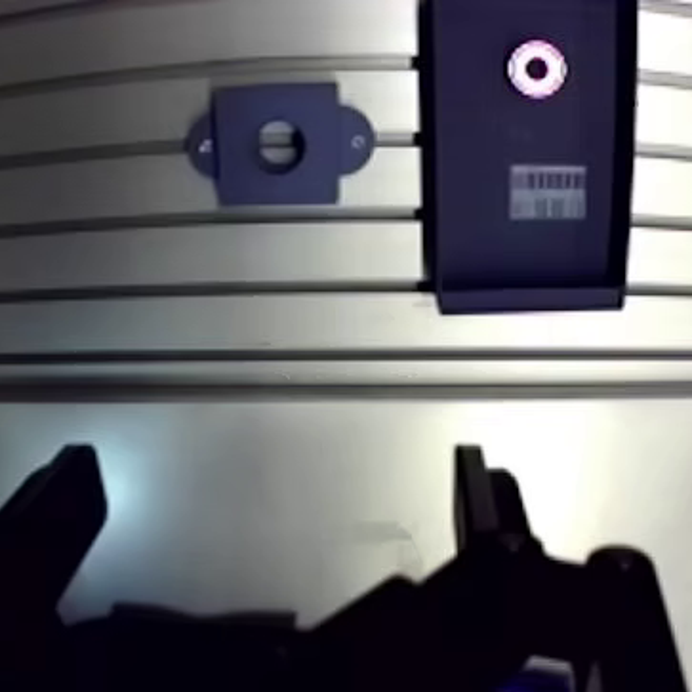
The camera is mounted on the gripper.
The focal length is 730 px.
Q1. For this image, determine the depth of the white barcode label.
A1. 458 millimeters.

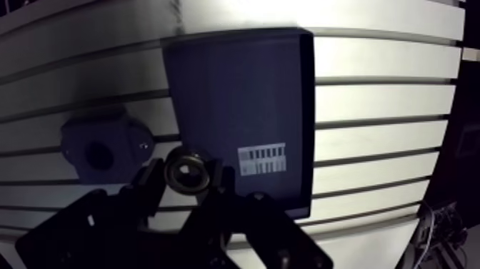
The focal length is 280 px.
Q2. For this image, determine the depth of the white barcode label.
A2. 293 millimeters.

